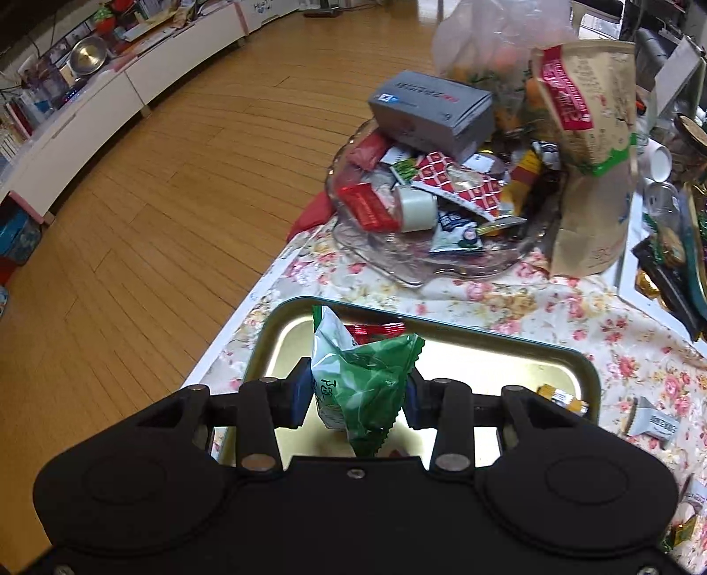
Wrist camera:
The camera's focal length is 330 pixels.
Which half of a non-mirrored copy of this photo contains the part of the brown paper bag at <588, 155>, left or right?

right

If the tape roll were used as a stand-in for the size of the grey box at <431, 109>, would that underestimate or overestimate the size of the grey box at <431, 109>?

underestimate

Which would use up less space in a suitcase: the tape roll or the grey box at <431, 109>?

the tape roll

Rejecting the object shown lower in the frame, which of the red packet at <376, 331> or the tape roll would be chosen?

the tape roll

